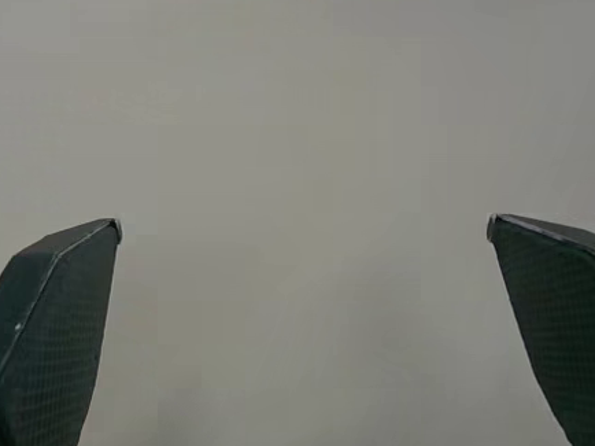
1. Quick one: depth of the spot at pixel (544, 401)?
0.078 m
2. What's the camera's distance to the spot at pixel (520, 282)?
0.094 m
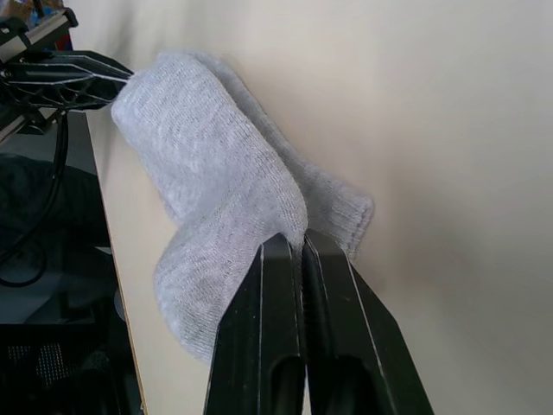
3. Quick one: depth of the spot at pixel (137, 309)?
0.218 m
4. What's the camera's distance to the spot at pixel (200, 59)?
0.170 m
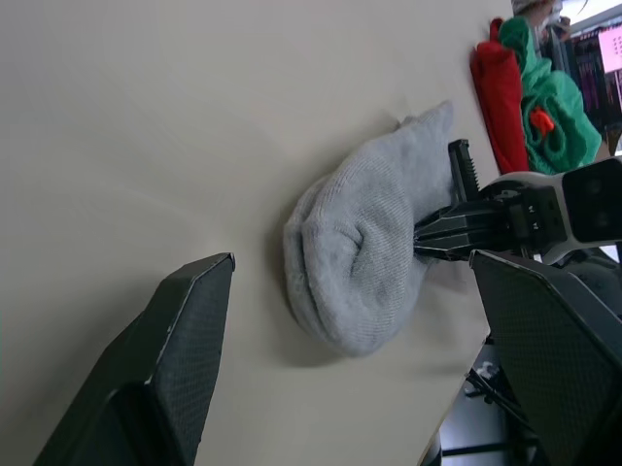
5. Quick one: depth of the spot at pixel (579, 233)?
0.219 m
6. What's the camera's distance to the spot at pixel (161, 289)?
0.074 m
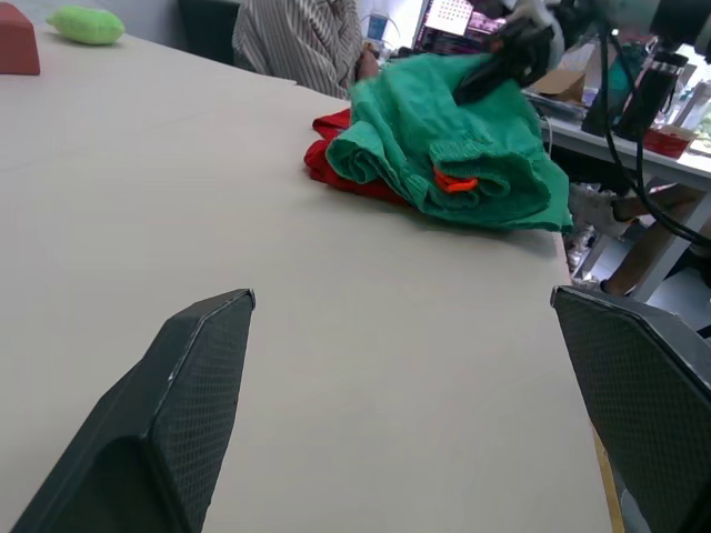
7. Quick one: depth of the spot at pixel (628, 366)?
0.074 m
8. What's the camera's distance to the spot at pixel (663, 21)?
0.407 m
